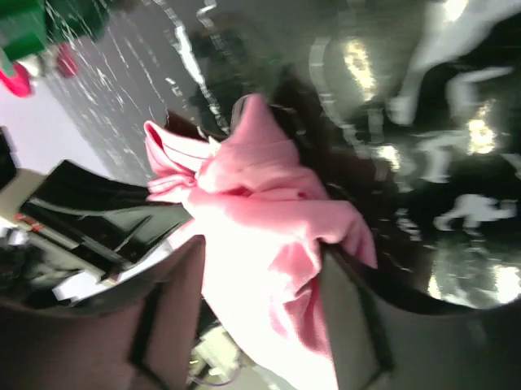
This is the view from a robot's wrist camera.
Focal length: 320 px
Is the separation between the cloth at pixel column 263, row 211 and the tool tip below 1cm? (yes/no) No
